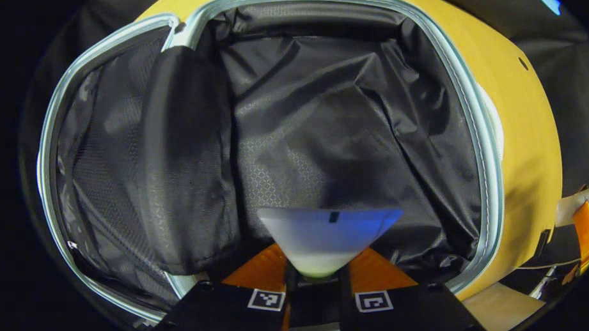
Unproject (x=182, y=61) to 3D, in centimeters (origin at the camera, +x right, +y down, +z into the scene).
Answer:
(-7.5, -7.4, 10.1)

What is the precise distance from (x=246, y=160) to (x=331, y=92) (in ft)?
0.328

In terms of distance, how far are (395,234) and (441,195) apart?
56mm

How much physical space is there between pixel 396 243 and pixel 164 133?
194 millimetres

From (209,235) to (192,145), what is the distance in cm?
6.1

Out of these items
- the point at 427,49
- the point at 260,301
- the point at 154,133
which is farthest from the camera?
the point at 427,49

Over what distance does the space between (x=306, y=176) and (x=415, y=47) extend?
0.185 metres

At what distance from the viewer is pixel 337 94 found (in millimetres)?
172

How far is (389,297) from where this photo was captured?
58 mm

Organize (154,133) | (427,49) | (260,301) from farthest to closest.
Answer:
(427,49) → (154,133) → (260,301)

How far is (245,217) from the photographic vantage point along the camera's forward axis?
155mm

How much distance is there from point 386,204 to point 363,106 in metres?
0.103

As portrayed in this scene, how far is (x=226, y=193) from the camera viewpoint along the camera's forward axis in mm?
135

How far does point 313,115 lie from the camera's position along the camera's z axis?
16.9cm

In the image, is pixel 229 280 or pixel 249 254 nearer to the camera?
pixel 229 280

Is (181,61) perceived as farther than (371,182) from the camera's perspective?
No

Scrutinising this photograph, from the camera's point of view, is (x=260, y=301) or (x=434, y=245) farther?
(x=434, y=245)

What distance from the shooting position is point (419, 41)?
0.140 m

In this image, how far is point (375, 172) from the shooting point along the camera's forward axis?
0.540 ft

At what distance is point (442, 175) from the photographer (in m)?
0.143

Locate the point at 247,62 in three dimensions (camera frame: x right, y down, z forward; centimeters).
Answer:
(-4.8, -10.9, 16.8)

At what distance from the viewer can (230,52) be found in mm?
166

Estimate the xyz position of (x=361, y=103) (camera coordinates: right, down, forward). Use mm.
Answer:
(60, -65, 172)
